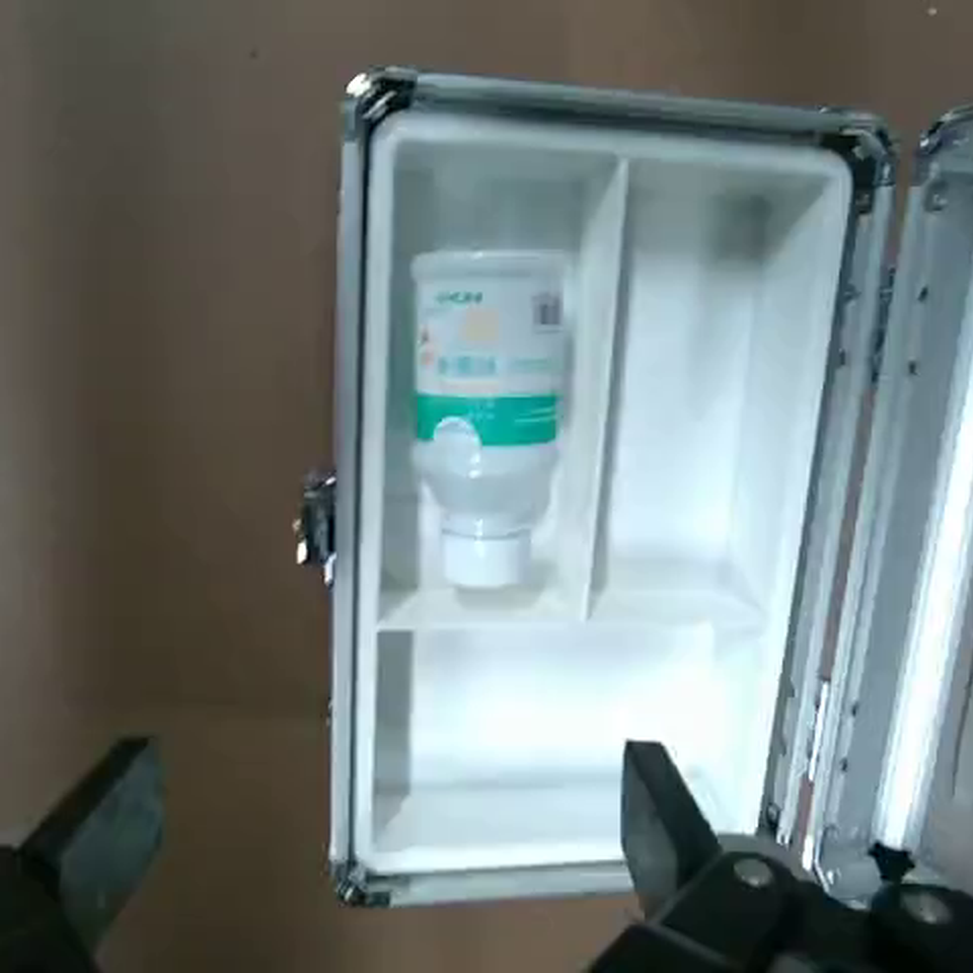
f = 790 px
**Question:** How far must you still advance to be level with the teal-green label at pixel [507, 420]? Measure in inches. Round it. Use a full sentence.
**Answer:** In the pointing direction, the distance still to close between the jaws and the teal-green label at pixel [507, 420] is 3 inches.

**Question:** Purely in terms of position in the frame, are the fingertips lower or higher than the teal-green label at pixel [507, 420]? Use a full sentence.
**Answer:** The fingertips are lower in the frame.

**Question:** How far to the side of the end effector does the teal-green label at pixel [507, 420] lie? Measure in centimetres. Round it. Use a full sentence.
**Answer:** I need to move sideways to line up with the teal-green label at pixel [507, 420], and the move is 3 centimetres right.

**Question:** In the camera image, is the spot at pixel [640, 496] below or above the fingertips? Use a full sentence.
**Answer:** The spot at pixel [640, 496] appears above the fingertips in the camera image.

